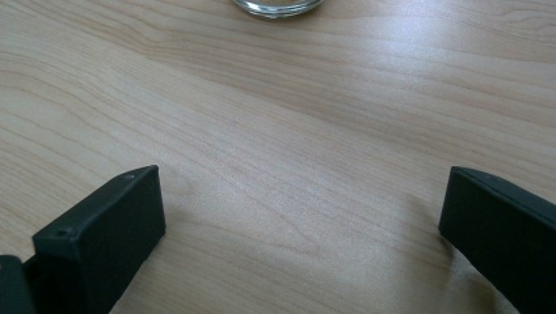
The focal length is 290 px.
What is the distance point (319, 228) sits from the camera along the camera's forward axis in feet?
0.316

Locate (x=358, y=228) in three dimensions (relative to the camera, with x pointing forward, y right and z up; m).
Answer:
(0.097, 0.028, -0.024)

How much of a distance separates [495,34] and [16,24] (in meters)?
0.238

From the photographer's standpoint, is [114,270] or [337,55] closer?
[114,270]

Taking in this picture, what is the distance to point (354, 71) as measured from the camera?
0.129m

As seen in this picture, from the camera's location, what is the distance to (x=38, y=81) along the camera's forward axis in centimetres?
12.4

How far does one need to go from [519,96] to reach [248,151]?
12.1 cm

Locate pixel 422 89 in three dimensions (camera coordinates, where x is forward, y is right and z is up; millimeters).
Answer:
(125, 64, 30)

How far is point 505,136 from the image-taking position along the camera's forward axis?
0.375 feet

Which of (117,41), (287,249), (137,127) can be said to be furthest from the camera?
(117,41)

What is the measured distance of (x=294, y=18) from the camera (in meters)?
0.144

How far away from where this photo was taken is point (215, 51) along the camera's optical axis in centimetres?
13.3

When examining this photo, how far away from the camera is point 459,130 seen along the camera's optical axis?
0.115 meters

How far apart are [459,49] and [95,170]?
16.9 cm

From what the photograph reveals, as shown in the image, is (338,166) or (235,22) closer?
(338,166)

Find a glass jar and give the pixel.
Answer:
(278, 5)

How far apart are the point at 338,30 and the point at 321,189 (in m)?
0.085

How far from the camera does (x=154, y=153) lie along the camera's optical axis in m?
0.108
